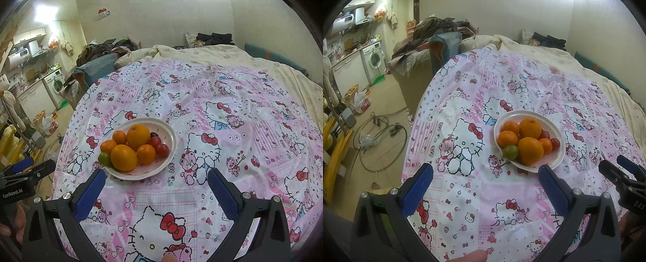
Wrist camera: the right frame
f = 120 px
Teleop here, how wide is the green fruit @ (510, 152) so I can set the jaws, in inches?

About 1.3 in

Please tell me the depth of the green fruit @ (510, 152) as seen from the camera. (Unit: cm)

About 24.1 cm

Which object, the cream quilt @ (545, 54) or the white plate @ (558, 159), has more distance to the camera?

The cream quilt

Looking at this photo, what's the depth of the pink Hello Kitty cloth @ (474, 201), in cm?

About 19.3 cm

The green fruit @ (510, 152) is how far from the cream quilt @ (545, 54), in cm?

About 126.1 cm

